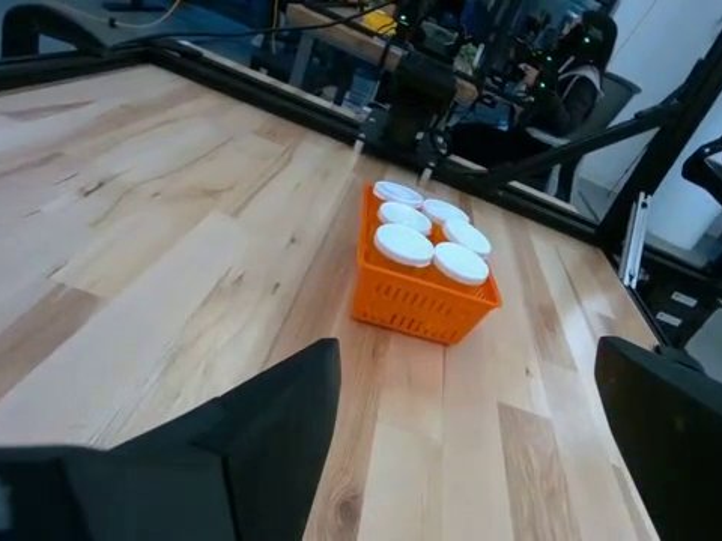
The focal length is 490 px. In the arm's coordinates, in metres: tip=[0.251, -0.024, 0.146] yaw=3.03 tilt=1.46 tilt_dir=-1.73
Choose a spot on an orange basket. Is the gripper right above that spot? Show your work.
Orange basket: at (406, 302)
Spot straight below the gripper: below the image
Offset right in the image ≈ 0.021 m
Offset up in the image ≈ 0.221 m
Image right, in the arm's axes = (cos(yaw), sin(yaw)) = (cos(3.03), sin(3.03)) = (-0.994, 0.111)
Image up, in the arm's axes = (-sin(yaw), cos(yaw)) = (-0.111, -0.994)
Move = offset right × image right + offset up × image up = 0.021 × (-0.994, 0.111) + 0.221 × (-0.111, -0.994) = (-0.045, -0.217) m
New position = tip + move = (0.251, -0.024) + (-0.045, -0.217) = (0.206, -0.241) m
Distance to move = √((-0.045)² + (-0.217)²) = 0.222 m
Lined up (within 0.02 m)? 0.222 ≥ 0.02, so no
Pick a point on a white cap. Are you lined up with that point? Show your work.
White cap: at (458, 262)
Spot straight below the gripper: below the image
Offset right in the image ≈ 0.046 m
Offset up in the image ≈ 0.244 m
Image right, in the arm's axes = (cos(yaw), sin(yaw)) = (cos(3.03), sin(3.03)) = (-0.994, 0.111)
Image up, in the arm's axes = (-sin(yaw), cos(yaw)) = (-0.111, -0.994)
Move = offset right × image right + offset up × image up = 0.046 × (-0.994, 0.111) + 0.244 × (-0.111, -0.994) = (-0.073, -0.237) m
New position = tip + move = (0.251, -0.024) + (-0.073, -0.237) = (0.178, -0.261) m
Distance to move = √((-0.073)² + (-0.237)²) = 0.248 m
Lined up (within 0.02 m)? 0.248 ≥ 0.02, so no
